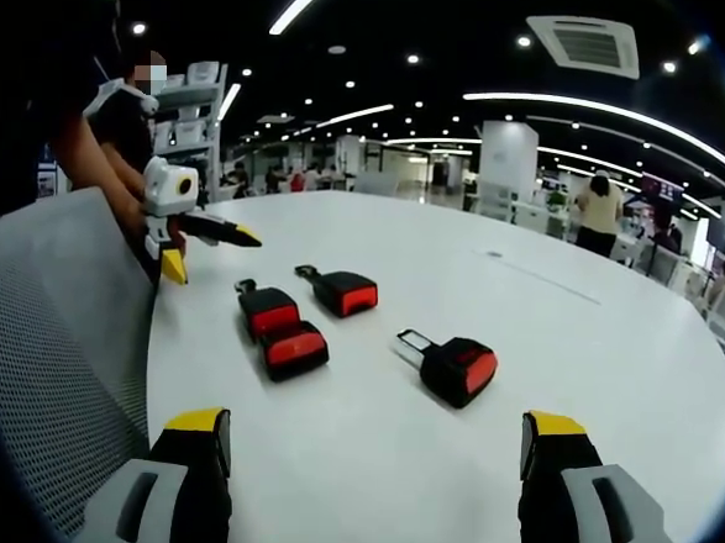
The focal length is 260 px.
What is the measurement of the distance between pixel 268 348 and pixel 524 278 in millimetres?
445

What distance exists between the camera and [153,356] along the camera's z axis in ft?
0.616

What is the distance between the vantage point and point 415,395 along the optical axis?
0.590ft

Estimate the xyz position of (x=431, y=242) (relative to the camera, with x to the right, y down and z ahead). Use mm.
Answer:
(162, -69, 600)

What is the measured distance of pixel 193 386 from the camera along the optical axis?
16.5 cm

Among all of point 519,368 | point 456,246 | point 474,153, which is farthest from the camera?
point 474,153

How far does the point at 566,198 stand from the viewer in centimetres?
271.0

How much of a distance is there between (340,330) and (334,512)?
0.178 meters

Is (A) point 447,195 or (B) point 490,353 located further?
(A) point 447,195

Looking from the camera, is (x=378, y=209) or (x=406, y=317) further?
(x=378, y=209)

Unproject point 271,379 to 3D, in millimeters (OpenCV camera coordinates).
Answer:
(-72, 84, 184)

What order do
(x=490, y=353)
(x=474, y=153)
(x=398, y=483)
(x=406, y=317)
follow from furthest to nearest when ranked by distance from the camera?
(x=474, y=153) → (x=406, y=317) → (x=490, y=353) → (x=398, y=483)

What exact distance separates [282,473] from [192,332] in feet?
0.614

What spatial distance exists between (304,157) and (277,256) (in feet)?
21.295

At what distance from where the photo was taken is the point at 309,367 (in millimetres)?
191

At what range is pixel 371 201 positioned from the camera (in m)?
1.221

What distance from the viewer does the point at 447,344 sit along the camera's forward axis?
0.195m

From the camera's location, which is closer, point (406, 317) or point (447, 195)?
point (406, 317)

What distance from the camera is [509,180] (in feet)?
13.807

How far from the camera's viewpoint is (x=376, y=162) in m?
6.143

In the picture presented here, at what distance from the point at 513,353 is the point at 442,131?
6.730 m

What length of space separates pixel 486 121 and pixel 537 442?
5.718 metres

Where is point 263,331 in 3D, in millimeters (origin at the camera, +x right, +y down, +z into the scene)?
(-86, 51, 212)
